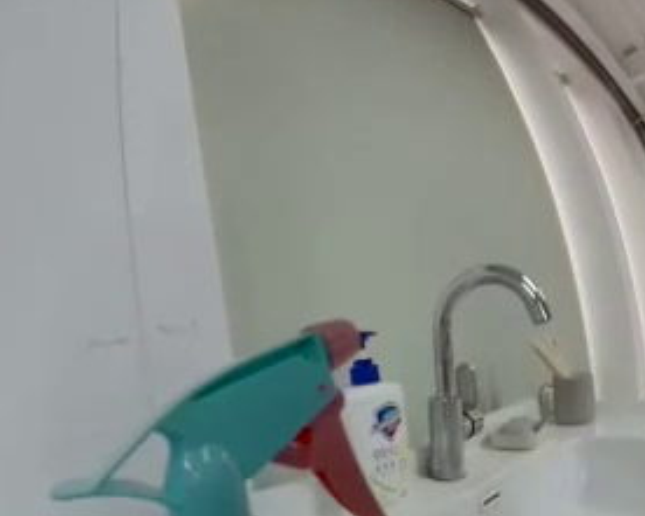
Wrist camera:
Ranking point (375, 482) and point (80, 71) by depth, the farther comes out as point (80, 71).
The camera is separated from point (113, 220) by 0.377 metres.
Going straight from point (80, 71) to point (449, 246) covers 0.830 metres.
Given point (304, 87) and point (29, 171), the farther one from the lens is point (304, 87).
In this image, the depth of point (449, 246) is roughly 0.916 metres.
